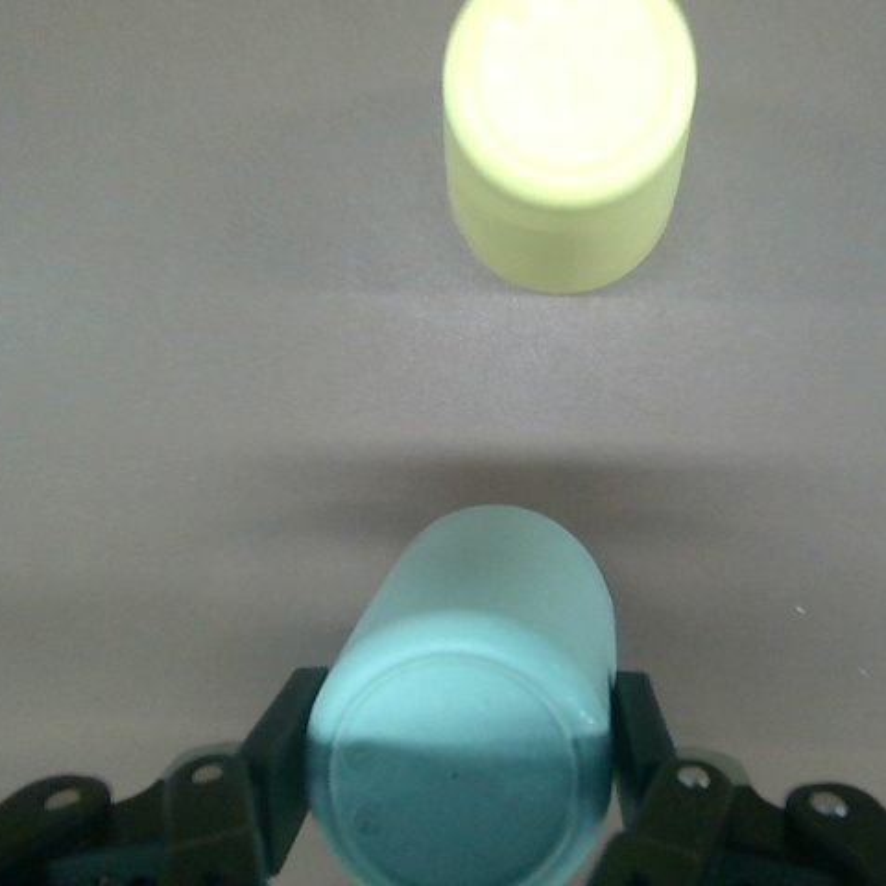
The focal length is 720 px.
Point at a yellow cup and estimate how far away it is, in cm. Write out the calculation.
Location: (569, 93)
Endpoints: (445, 146), (685, 146)
Size in pixels = 685 - 445 = 240 px
Actual size ≈ 5.6 cm
Distance = focal length × actual size / size in pixels = 720 × 5.6 / 240 = 16.8 cm
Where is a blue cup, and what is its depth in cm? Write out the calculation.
Location: (458, 746)
Endpoints: (320, 695), (608, 695)
Size in pixels = 608 - 320 = 288 px
Actual size ≈ 5.0 cm
Distance = focal length × actual size / size in pixels = 720 × 5.0 / 288 = 12.5 cm
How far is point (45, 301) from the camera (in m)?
0.245
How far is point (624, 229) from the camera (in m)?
0.191
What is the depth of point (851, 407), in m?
0.241
